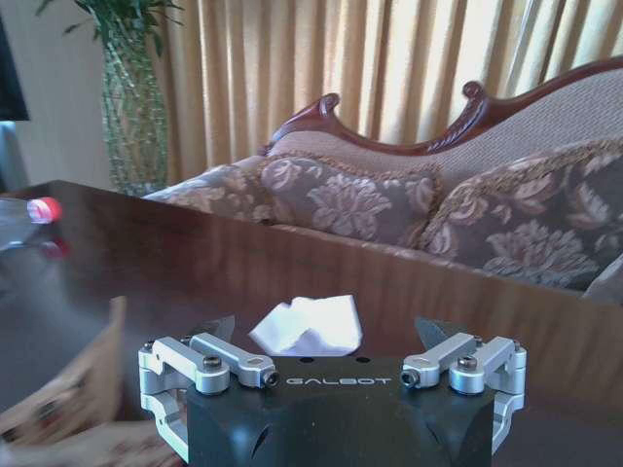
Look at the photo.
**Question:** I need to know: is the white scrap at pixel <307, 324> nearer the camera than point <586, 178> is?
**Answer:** yes

